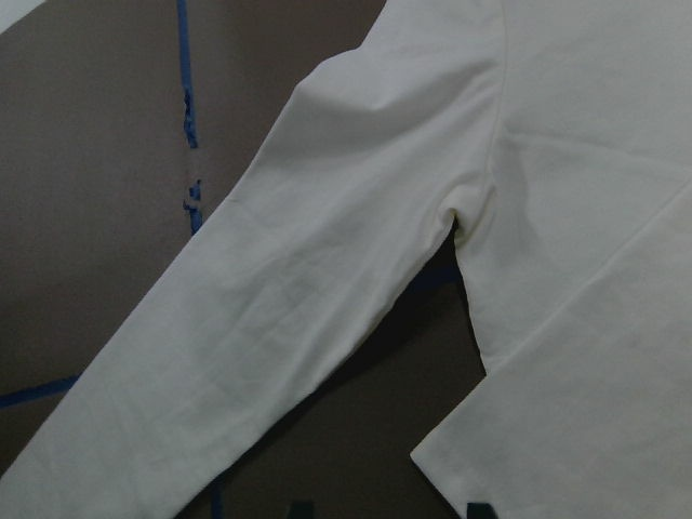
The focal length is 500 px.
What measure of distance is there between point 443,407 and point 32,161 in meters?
0.55

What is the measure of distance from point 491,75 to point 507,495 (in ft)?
0.83

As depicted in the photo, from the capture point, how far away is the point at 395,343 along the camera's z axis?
12.64 inches

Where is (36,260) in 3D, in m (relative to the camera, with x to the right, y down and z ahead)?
(-0.334, 0.002, 0.536)

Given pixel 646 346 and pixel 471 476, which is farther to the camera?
pixel 471 476

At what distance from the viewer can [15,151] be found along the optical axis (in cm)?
60.2

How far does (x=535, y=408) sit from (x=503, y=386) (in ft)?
0.07

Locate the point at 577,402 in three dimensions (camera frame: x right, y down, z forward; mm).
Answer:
(121, 76, 262)

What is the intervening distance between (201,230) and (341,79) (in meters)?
0.17

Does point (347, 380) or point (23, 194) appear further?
point (23, 194)

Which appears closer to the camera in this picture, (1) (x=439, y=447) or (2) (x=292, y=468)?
(1) (x=439, y=447)

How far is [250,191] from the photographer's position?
403mm

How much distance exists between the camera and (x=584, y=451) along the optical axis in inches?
10.11

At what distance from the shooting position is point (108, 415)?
0.41m

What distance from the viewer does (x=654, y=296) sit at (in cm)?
25.5

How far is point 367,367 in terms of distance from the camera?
0.33 metres

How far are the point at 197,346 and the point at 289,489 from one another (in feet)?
0.43

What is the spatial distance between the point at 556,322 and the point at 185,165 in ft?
1.10

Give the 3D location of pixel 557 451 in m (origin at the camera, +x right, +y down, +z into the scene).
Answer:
(0.110, 0.102, 0.262)

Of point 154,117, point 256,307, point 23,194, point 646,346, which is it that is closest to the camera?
point 646,346

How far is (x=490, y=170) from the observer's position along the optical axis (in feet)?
1.02

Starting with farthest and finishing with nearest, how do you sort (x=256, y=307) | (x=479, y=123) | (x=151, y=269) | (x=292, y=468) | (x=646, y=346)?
(x=151, y=269)
(x=256, y=307)
(x=292, y=468)
(x=479, y=123)
(x=646, y=346)

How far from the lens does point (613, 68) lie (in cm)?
28.7
